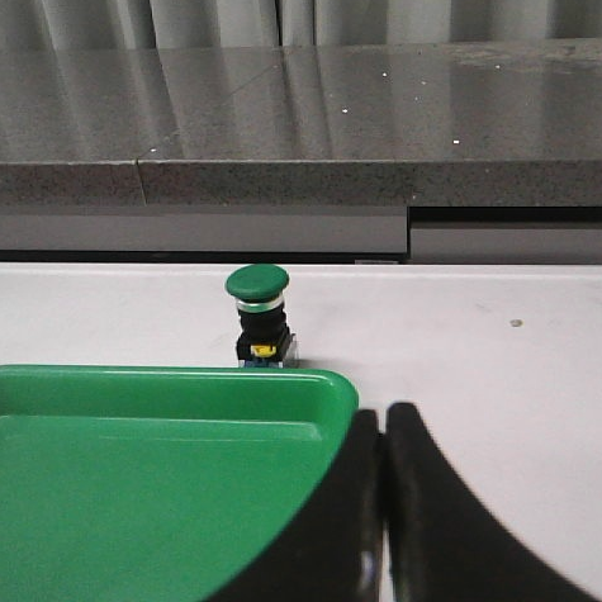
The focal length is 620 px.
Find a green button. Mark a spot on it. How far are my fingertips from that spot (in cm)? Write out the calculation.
Where the fingertips would meet: at (394, 454), depth ≈ 11.7 cm
Green button: at (257, 281), depth ≈ 37.7 cm
Forward = object depth - fingertip depth = 37.7 - 11.7 = 26.0 cm
Right of the fingertips ≈ -7.6 cm
Down from the fingertips ≈ -3.3 cm
Distance = √(forward² + right² + down²) = √(26.0² + (-7.6)² + (-3.3)²) = 27.3 cm
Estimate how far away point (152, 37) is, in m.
1.019
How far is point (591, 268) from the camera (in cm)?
53.5
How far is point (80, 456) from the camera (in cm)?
36.0
